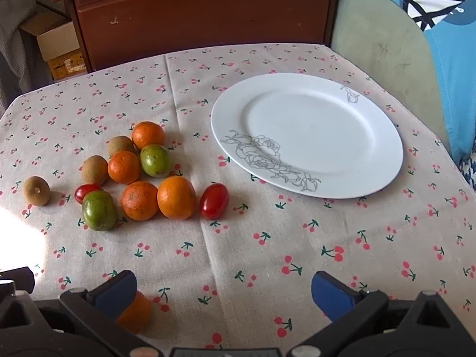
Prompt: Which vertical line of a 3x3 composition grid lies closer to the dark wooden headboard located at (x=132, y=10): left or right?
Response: left

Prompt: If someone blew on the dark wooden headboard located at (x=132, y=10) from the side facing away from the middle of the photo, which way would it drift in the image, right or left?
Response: right

